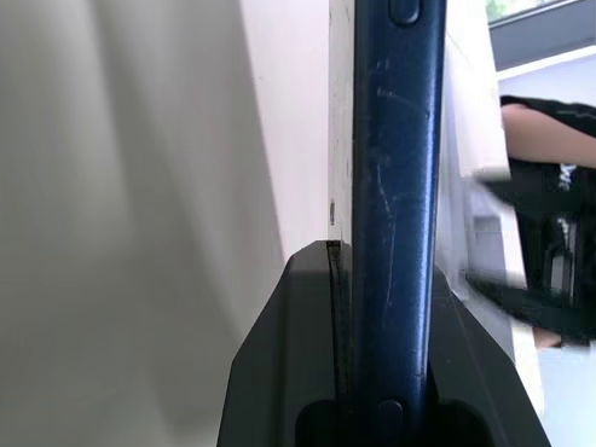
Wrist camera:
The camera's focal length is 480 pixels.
Roughly how far is the spot at (423, 169) from the spot at (138, 352) in the actual scene? Answer: 0.069 metres
distance from camera to the spot at (160, 352)? Answer: 0.100 metres
Give the depth of the spot at (204, 48) relative to the camera. Answer: 0.125 metres
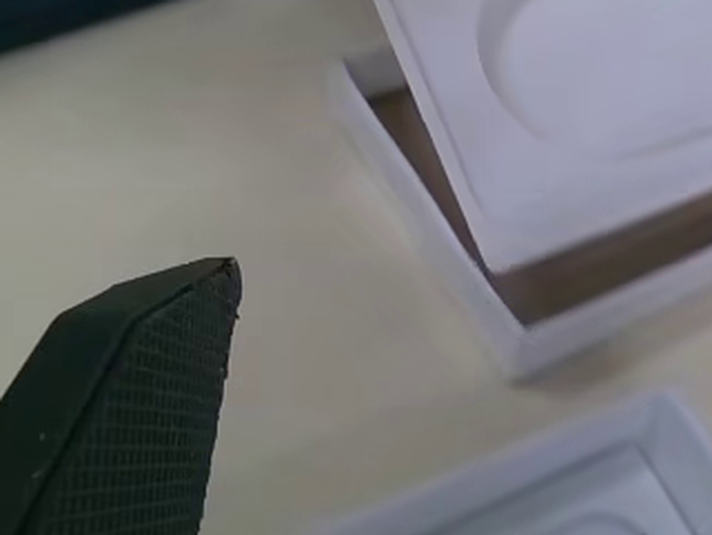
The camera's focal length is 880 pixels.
Roughly how far is the shallow box located at (697, 251) from the spot at (566, 467) in the actual scene? Answer: 0.065 metres
distance from camera to the spot at (566, 467)? Answer: 0.164 metres
Give the depth of the spot at (546, 402) relative to the camera. Answer: 0.175 metres
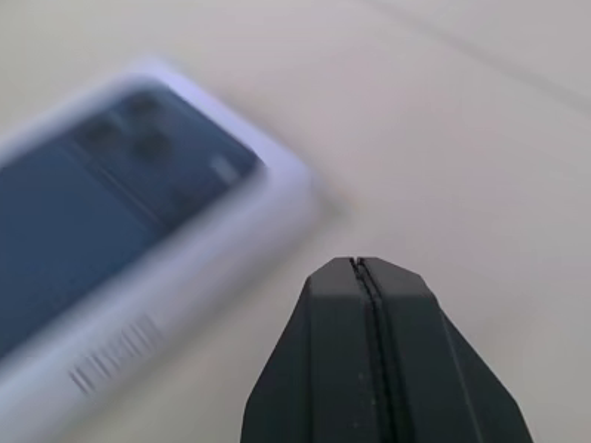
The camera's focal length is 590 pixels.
Roughly how far is the spot at (399, 348) from the spot at (178, 123) in the actual scene? Answer: 0.150 metres
distance from camera to the spot at (329, 297)? Answer: 0.076 metres
Give the depth of the spot at (144, 137) relative to the camera. Answer: 0.196 metres
